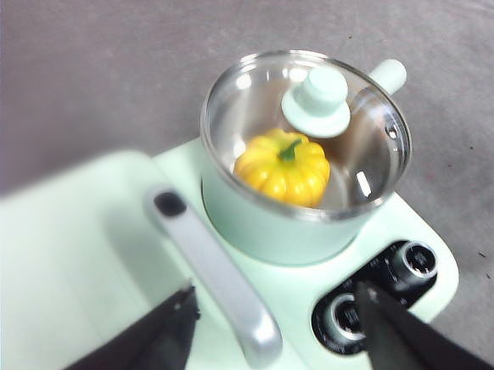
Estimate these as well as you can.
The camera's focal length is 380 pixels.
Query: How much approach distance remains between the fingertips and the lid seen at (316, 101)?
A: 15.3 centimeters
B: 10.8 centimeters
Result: A
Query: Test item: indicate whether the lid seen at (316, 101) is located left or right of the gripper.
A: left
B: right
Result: B
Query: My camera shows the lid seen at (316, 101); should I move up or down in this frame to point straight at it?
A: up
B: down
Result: A
